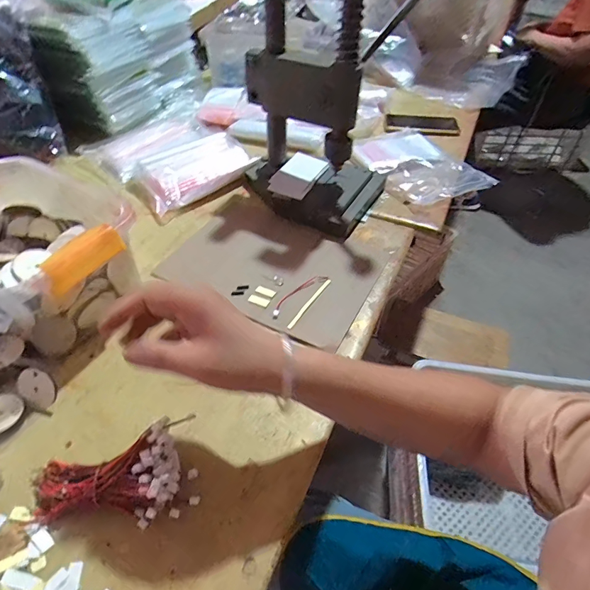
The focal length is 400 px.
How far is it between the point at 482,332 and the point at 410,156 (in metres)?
0.570

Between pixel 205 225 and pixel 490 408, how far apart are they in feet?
1.572

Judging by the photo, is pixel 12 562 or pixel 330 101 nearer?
pixel 12 562

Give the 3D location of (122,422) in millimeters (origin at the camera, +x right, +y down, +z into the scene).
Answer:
(-177, 131, 415)

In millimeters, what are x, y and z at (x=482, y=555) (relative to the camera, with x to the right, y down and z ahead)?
(227, 315, 489)

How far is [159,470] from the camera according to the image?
35.0cm

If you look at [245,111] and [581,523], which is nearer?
[581,523]

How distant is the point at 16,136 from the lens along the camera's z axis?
73.4 cm

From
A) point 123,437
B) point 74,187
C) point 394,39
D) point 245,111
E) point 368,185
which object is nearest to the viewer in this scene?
point 123,437

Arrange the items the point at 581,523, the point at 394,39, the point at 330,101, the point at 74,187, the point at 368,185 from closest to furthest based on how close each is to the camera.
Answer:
1. the point at 581,523
2. the point at 74,187
3. the point at 330,101
4. the point at 368,185
5. the point at 394,39

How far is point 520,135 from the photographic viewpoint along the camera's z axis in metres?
2.116

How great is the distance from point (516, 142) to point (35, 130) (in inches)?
90.20

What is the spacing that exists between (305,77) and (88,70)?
0.459 meters

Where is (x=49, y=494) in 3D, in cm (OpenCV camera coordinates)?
(-21.0, 17.1, 34.6)

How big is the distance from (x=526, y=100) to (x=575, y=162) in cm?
83.3

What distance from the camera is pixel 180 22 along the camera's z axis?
91.9 cm

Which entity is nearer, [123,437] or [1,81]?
[123,437]

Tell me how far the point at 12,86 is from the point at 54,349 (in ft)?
1.813

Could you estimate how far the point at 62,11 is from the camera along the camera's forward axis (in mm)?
736

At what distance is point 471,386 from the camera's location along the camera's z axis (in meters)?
0.365

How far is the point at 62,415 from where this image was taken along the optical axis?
419mm

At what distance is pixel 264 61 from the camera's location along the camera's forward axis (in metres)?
0.579

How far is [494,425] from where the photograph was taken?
32.8cm
